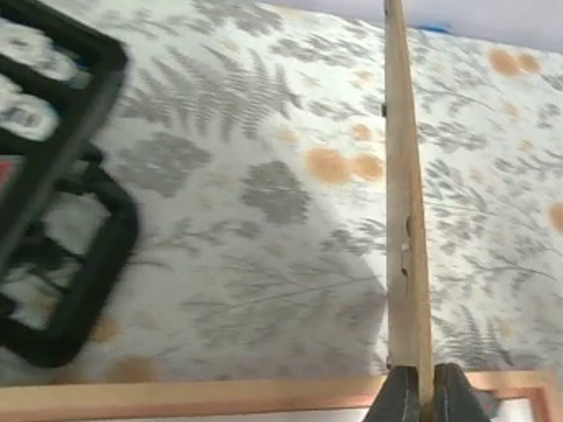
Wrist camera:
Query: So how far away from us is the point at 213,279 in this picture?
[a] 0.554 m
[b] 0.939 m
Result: [a] 0.554 m
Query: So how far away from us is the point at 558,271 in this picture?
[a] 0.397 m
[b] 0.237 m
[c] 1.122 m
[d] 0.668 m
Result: [d] 0.668 m
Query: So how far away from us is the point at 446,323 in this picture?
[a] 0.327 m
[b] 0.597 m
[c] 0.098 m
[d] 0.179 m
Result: [b] 0.597 m
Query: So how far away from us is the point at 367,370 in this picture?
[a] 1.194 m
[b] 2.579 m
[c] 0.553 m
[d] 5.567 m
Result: [c] 0.553 m
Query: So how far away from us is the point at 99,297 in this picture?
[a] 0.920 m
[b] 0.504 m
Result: [b] 0.504 m
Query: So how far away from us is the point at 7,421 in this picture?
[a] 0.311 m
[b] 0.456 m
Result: [b] 0.456 m
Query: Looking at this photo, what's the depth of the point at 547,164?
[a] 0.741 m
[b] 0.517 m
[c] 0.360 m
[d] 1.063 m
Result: [a] 0.741 m
